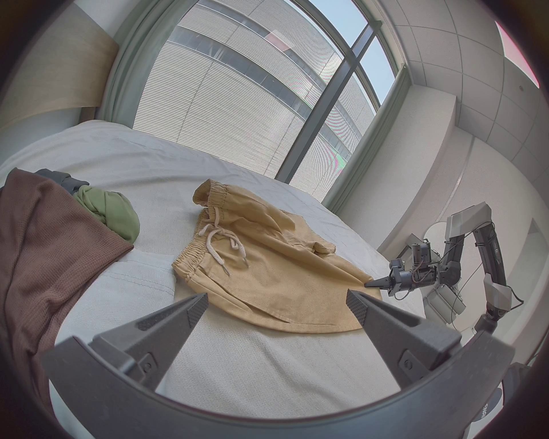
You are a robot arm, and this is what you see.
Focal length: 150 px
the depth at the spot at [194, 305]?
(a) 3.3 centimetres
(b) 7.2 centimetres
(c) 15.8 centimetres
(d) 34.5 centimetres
b
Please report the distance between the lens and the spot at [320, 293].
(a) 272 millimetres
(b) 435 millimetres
a
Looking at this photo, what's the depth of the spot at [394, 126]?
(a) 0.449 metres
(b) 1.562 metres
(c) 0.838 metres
b
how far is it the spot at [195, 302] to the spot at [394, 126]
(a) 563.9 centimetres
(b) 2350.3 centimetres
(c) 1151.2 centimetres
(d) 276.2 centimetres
d
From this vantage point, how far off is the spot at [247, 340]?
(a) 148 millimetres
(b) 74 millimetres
a
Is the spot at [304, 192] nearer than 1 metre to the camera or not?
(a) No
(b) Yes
a
